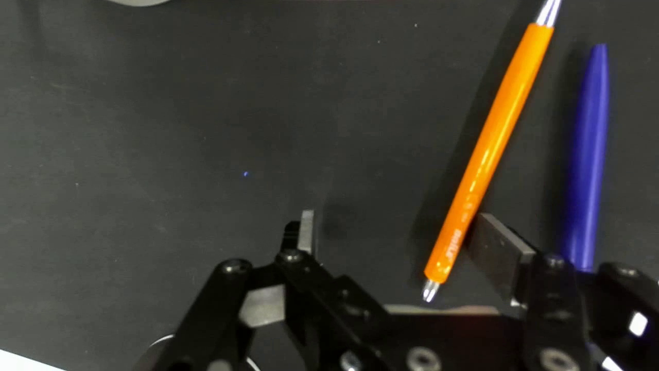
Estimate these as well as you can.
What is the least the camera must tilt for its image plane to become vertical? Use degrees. 71
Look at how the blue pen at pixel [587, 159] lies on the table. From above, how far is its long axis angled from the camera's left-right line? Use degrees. 86
